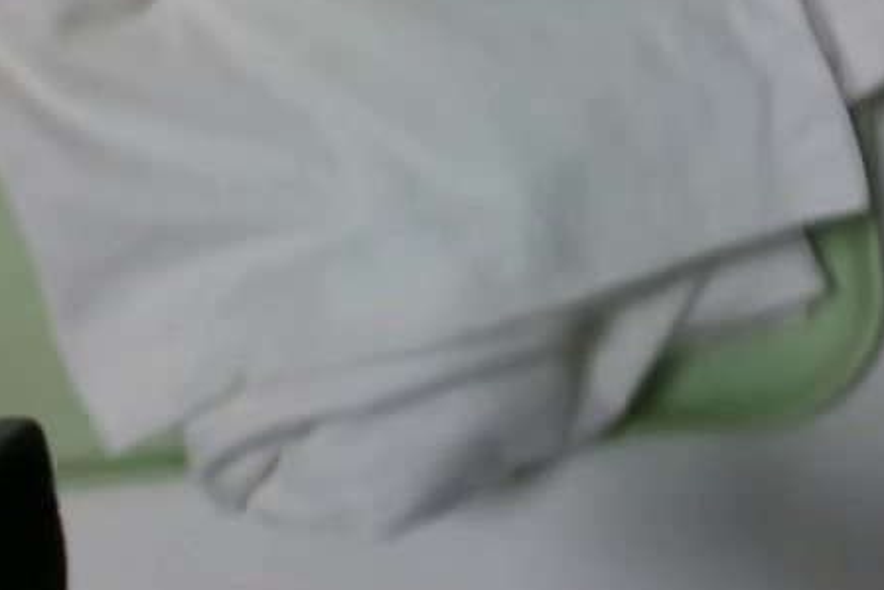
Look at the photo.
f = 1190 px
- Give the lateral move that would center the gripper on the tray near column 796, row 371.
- right: 2.6 inches
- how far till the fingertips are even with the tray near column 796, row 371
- 6.0 inches
